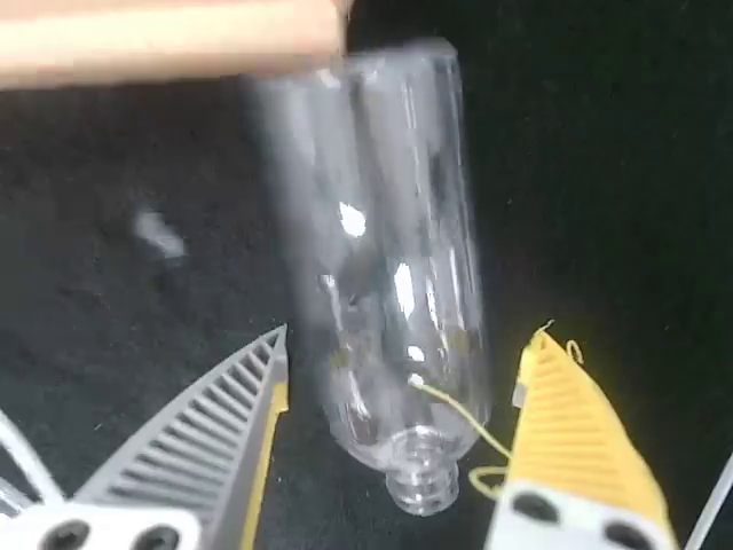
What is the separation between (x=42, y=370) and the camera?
156 mm

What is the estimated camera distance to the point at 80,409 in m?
0.160

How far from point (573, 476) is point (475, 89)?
0.092 meters

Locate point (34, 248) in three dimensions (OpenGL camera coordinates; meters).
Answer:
(-0.089, 0.005, -0.146)

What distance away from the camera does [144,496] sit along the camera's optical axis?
79 mm

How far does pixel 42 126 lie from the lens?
0.136 m

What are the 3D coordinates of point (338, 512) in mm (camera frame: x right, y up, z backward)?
(-5, -80, -170)

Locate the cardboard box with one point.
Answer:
(172, 40)

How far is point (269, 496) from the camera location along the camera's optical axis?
6.64 inches

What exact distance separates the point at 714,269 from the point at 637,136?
0.147 feet

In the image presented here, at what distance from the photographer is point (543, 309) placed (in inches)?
5.87

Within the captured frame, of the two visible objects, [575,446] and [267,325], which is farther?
[267,325]

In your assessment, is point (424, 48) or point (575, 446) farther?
point (424, 48)

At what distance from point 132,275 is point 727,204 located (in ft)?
0.539

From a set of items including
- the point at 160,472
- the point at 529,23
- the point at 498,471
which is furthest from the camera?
the point at 498,471

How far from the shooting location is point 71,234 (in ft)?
0.476

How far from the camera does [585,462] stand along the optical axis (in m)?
0.087
